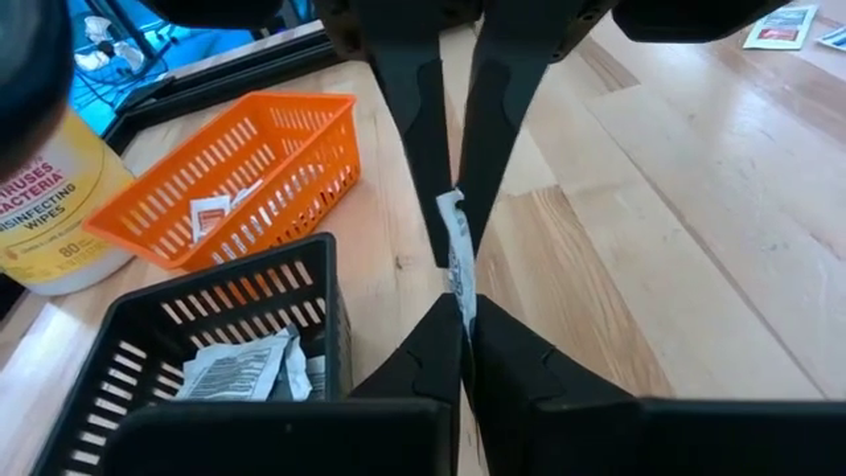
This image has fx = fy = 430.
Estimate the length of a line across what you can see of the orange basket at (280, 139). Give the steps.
Real size ≈ 14.8 cm
Edge pixels: (152, 261), (354, 104)
Apparent size = sqrt((354 - 152)^2 + (261 - 104)^2) = 256 px
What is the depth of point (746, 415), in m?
0.035
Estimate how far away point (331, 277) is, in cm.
17.8
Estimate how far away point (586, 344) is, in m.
0.187
